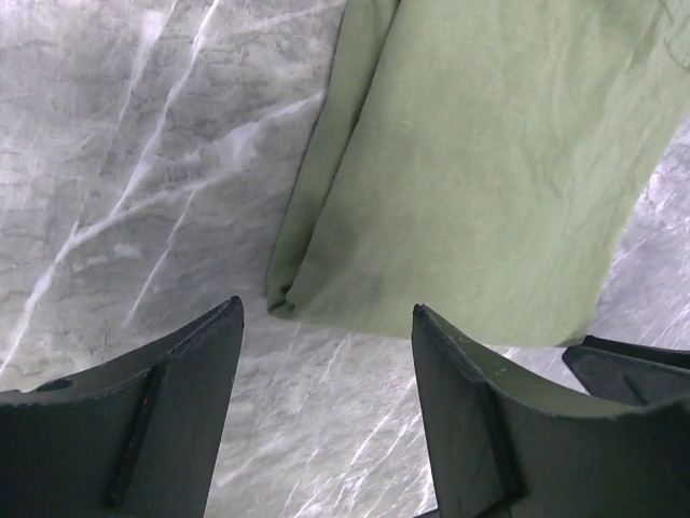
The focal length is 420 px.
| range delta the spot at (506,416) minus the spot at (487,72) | -13.4 cm |
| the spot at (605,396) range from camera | 26.5 cm |
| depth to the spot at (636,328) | 44.0 cm |
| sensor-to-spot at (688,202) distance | 38.0 cm |
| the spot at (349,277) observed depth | 20.0 cm |
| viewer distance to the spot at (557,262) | 28.0 cm |
